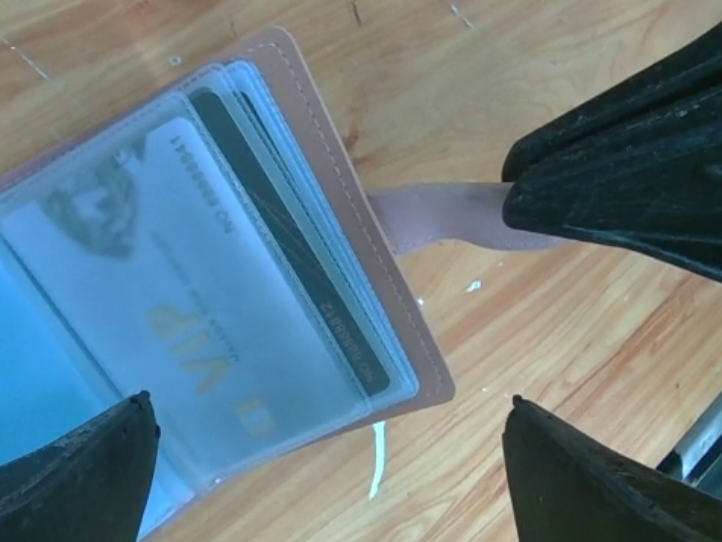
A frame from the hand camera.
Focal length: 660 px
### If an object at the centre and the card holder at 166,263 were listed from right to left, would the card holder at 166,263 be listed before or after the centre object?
after

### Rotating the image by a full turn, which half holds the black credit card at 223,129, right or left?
left

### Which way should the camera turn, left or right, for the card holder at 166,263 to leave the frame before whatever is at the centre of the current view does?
right

